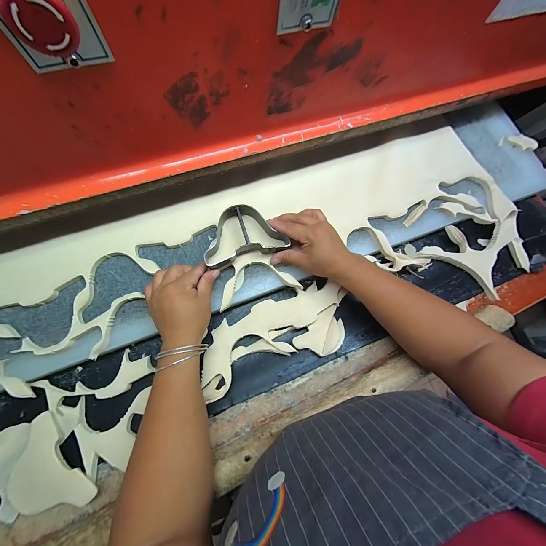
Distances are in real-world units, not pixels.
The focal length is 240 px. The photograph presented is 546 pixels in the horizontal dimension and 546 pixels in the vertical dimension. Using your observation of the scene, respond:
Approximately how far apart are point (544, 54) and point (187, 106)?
64.1 cm

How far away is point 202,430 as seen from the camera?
0.288 metres

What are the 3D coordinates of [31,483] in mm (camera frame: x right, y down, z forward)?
(-303, 265, 296)

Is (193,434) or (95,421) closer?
(193,434)

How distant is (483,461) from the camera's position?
0.161 m

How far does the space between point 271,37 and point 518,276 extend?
0.590 m

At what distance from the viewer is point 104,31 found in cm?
18.2

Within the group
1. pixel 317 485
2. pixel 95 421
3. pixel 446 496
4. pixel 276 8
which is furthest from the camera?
pixel 95 421

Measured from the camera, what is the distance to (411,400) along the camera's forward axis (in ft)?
0.740

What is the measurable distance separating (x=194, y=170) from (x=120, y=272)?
19.5 cm

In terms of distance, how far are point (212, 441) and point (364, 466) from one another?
9.56 inches

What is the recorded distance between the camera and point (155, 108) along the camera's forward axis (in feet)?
0.831

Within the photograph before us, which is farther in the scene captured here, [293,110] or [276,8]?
[293,110]

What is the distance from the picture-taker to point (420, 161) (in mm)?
465

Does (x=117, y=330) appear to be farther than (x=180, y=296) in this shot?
Yes

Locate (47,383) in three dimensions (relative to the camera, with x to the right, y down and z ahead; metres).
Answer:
(-0.329, 0.162, 0.344)

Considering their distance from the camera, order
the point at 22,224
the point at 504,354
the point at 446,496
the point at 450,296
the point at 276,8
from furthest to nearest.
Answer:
the point at 450,296
the point at 22,224
the point at 504,354
the point at 276,8
the point at 446,496

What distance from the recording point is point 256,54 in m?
0.242

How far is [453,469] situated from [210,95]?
399mm

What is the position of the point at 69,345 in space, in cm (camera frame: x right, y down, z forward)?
(-28.3, 10.1, 32.8)

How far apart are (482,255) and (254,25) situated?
529 mm

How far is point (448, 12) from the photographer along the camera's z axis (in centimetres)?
28.3

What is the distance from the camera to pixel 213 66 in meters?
0.237
